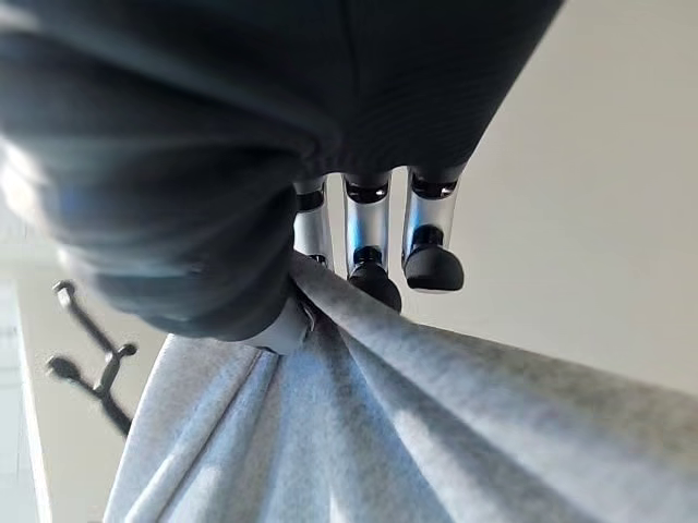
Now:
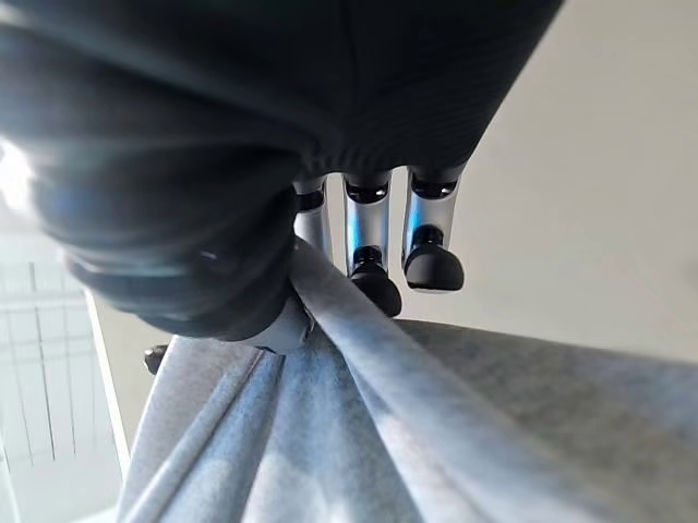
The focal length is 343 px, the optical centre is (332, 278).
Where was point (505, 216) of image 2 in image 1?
[426, 315]
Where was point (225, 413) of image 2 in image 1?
moved
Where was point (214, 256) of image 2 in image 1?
on the gripper
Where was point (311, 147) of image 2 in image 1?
on the gripper
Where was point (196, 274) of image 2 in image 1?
on the gripper
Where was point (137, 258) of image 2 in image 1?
on the gripper
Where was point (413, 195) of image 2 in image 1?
on the gripper
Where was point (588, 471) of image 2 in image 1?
out of view
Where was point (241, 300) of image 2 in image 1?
on the gripper
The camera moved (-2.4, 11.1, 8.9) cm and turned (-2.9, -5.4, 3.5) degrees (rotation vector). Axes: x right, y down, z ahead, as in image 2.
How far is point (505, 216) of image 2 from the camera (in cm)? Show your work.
Same point in image 1: (426, 315)
Lens distortion: small
With the camera's turn undone = (426, 315) rotated by (2.9, 5.4, -3.5) degrees = (463, 291)
Shift in y = 291 - 216 = 75 px
Pixels from centre = 291 - 278 = 13 px
Depth = (focal length × move down - pixels from centre × move ahead) / shift = (343 × 11.1 - 13 × 8.9) / 75 = (3807.3 - 115.7) / 75 = 3691.6 / 75 = 49.2 cm
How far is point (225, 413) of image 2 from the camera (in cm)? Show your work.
Same point in image 1: it moved, so can't triangulate
Depth ≈ 12.1 cm
